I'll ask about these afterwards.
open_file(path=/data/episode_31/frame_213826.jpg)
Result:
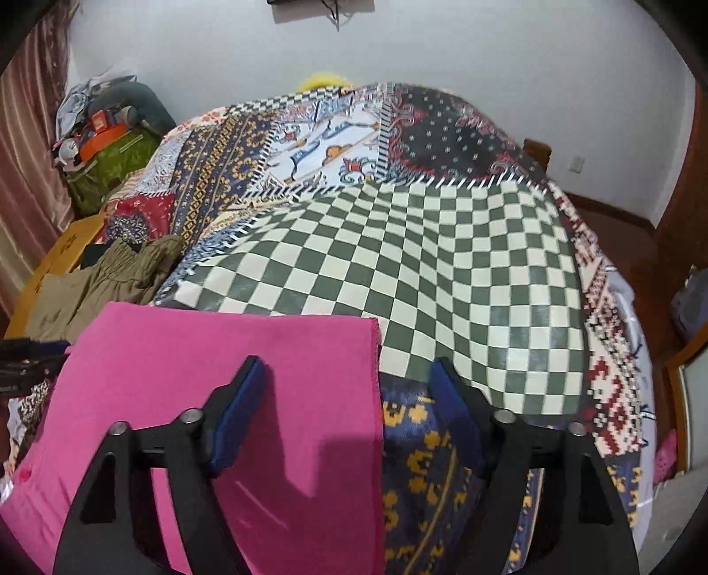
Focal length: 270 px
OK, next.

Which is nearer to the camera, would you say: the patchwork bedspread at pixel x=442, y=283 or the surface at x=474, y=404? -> The surface at x=474, y=404
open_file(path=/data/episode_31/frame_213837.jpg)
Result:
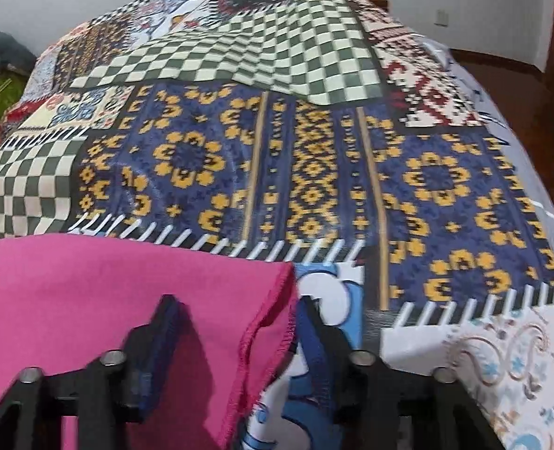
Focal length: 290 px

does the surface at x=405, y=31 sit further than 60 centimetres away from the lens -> No
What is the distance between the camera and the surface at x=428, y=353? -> 9.2 centimetres
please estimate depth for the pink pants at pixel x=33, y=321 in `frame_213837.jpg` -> 8.8 centimetres
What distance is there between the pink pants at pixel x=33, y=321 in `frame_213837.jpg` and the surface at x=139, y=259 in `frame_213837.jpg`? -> 6.0 centimetres
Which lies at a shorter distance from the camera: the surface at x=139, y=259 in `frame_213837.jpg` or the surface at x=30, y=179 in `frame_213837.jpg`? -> The surface at x=139, y=259 in `frame_213837.jpg`
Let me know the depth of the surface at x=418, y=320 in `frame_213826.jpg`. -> 14.7 centimetres
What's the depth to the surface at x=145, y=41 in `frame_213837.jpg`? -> 33.3 centimetres
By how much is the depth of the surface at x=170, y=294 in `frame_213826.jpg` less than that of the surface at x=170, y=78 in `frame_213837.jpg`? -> 5.6 centimetres
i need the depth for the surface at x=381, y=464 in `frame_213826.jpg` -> 10.7 centimetres
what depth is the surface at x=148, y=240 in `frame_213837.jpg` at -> 14.2 centimetres
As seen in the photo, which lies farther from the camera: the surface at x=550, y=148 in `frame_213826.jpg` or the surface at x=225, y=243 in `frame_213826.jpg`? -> The surface at x=550, y=148 in `frame_213826.jpg`
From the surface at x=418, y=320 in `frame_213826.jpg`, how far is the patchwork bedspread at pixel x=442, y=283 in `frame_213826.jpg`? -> 4.7 centimetres
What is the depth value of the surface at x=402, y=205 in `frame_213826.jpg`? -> 23.2 centimetres
